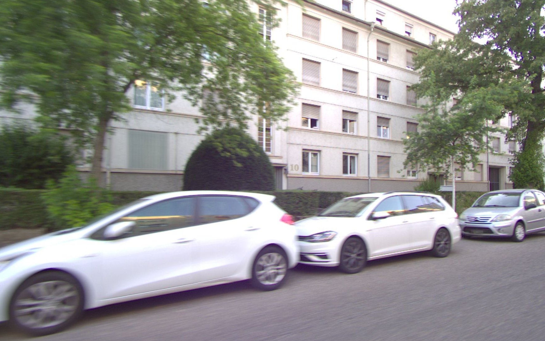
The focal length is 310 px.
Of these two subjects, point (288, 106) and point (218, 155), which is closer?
point (288, 106)

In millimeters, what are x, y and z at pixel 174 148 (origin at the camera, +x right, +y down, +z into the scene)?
(-5265, -1157, 16885)

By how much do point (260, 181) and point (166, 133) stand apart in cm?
720

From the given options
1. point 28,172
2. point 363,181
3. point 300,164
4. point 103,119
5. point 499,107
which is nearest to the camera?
point 103,119

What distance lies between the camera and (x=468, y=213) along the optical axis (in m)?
9.28

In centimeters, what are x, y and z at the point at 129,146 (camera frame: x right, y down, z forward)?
(-729, -118, 1601)

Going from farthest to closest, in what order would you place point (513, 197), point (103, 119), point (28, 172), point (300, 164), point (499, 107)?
point (300, 164) → point (499, 107) → point (28, 172) → point (513, 197) → point (103, 119)

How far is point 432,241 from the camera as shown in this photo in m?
6.57

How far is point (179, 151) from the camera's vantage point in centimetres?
1700

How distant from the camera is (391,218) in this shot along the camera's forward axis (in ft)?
19.8

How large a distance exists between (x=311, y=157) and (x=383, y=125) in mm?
7598

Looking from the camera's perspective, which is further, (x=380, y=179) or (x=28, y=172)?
(x=380, y=179)

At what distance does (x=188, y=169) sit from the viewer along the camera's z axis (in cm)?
1256

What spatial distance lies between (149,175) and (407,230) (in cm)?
1360

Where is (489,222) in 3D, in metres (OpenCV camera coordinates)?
(6.30, 1.46, 8.66)

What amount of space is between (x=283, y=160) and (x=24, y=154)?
13480 millimetres

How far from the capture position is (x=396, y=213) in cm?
617

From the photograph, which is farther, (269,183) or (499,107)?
(499,107)

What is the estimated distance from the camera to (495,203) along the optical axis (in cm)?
933

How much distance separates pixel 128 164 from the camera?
15870 millimetres

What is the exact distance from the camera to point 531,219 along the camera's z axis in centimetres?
902

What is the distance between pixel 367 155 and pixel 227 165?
1505 cm

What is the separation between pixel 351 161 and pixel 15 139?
19896 mm
